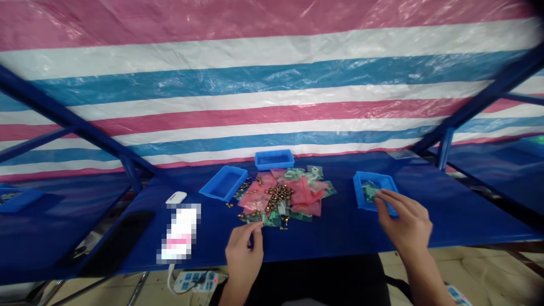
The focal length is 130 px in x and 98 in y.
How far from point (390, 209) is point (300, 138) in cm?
37.1

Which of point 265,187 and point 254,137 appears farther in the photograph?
point 254,137

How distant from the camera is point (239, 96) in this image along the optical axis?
0.380m

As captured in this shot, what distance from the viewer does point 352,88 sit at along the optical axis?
0.389m

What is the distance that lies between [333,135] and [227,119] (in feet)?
1.304

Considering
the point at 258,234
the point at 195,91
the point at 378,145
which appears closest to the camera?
the point at 258,234

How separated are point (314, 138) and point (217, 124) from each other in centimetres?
36.9

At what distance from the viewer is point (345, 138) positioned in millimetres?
510

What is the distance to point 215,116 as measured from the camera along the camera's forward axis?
43.3 centimetres

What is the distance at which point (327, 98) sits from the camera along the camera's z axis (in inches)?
16.26

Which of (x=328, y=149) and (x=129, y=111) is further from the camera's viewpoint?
(x=328, y=149)

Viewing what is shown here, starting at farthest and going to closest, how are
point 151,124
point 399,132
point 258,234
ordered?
1. point 399,132
2. point 151,124
3. point 258,234

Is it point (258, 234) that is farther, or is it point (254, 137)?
point (254, 137)

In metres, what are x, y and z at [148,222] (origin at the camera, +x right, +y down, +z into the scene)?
(-0.352, 0.260, 0.382)

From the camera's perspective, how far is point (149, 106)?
1.275ft

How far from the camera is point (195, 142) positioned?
19.71 inches

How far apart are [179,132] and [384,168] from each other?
95.0 centimetres

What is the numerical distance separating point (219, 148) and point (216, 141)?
0.137 feet

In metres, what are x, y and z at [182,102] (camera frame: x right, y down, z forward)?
(-0.258, -0.196, 0.387)

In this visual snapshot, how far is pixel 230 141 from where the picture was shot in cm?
51.2

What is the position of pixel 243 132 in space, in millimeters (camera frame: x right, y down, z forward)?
(-103, -105, 493)

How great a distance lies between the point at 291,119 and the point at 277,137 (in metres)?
0.105

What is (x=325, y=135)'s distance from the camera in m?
0.514
